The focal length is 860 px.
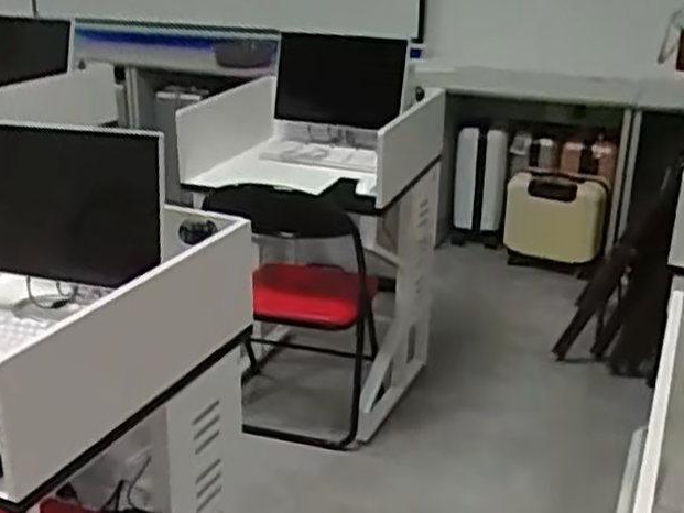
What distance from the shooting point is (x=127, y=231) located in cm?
118.8

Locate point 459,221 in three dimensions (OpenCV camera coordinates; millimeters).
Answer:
(371, -109, 2716)

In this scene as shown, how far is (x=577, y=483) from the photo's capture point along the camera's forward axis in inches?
75.76

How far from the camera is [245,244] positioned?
4.076 ft

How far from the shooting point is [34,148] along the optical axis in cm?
117.5

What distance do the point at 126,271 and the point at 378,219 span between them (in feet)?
1.91

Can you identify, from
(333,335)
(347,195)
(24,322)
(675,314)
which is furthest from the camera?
(333,335)

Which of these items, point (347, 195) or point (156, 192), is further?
point (347, 195)

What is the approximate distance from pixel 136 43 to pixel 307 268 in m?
0.59

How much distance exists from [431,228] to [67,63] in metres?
0.90

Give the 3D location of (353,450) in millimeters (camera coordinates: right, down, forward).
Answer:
(25, 454, 2002)

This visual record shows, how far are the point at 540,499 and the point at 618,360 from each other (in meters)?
0.49

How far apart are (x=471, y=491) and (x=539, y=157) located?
0.88 metres

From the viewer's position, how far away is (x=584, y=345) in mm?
2244

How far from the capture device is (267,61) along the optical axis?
1.69 m

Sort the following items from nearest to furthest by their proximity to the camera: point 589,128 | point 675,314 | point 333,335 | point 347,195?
point 675,314 → point 347,195 → point 333,335 → point 589,128

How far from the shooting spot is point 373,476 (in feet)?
6.39

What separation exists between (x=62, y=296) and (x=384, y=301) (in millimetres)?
847

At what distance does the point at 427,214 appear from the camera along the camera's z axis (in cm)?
198.0

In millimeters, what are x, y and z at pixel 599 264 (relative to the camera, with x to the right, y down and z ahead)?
(642, 21, 2167)

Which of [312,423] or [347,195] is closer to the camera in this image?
[347,195]

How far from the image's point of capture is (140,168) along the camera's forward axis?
112.8 centimetres
